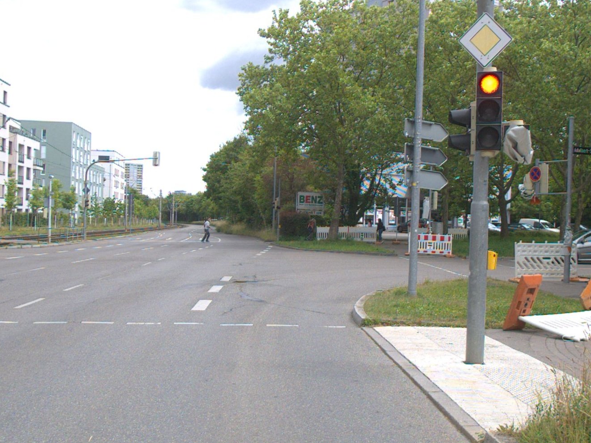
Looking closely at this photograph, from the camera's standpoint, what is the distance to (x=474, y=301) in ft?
45.3

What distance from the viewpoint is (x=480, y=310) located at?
1223 centimetres

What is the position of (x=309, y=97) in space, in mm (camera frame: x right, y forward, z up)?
(926, 46661, 7621)

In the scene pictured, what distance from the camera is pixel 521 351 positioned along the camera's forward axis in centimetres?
886

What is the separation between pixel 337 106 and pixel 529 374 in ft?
132

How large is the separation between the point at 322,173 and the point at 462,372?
1651 inches

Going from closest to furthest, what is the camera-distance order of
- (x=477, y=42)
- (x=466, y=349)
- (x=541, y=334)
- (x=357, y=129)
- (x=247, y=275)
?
1. (x=477, y=42)
2. (x=466, y=349)
3. (x=541, y=334)
4. (x=247, y=275)
5. (x=357, y=129)

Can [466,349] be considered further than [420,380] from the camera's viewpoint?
Yes

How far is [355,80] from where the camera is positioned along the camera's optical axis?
156 ft

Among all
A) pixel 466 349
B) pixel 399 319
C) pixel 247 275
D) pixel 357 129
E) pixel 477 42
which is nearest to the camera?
pixel 477 42

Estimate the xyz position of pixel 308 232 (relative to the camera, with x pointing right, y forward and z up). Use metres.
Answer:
(0.95, 53.78, -0.81)

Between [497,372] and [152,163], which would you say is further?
[152,163]

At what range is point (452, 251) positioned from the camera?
119 ft

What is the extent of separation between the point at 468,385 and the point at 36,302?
8.90 metres

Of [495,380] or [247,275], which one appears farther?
[247,275]

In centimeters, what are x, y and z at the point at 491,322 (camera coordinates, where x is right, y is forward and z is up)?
(300, 1113, -147)

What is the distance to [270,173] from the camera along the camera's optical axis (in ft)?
200

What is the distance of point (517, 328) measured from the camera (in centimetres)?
1089

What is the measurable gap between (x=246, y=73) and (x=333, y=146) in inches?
274

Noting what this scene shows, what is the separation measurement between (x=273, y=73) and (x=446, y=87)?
410 inches

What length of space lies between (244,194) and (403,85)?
32824 mm

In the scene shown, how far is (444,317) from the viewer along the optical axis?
1131 centimetres

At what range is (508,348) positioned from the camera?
914 centimetres
